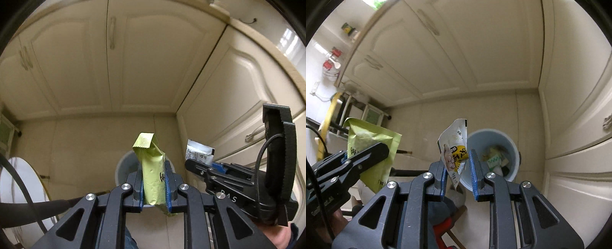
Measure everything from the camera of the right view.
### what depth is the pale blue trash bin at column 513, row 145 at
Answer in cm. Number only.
40.0

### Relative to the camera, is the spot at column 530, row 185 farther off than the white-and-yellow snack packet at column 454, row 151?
no

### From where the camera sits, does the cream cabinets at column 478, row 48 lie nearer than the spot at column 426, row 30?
no

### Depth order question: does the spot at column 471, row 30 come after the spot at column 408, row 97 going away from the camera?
no

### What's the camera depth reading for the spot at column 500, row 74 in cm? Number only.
55.5

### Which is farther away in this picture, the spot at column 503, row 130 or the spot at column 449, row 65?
spot at column 503, row 130

